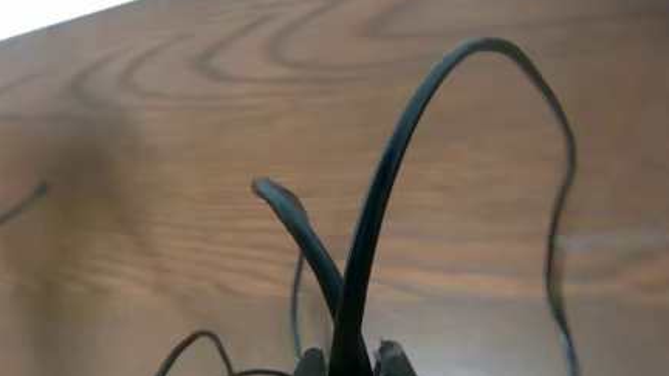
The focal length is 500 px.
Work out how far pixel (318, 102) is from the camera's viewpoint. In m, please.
Around 0.484 m.
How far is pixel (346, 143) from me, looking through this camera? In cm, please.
About 46.4 cm from the camera.
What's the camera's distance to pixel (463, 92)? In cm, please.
Somewhere near 42.7 cm.
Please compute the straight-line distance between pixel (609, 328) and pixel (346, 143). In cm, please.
Close to 25.9 cm.
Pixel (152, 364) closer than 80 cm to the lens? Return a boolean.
true
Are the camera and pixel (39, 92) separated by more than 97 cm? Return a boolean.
false
